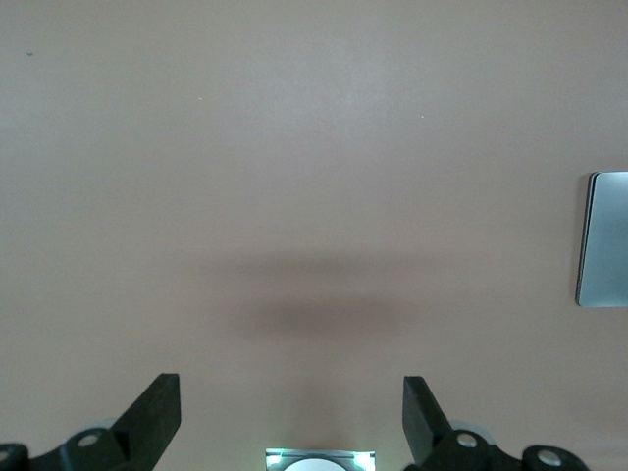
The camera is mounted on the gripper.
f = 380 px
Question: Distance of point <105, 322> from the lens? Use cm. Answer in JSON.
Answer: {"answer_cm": 63.8}

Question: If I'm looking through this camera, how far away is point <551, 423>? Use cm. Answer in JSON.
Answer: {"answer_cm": 63.9}

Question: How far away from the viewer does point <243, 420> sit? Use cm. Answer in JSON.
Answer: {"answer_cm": 66.4}

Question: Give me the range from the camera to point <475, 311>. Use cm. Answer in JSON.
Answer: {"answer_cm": 60.7}

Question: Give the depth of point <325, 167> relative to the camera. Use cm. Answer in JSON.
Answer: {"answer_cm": 57.3}

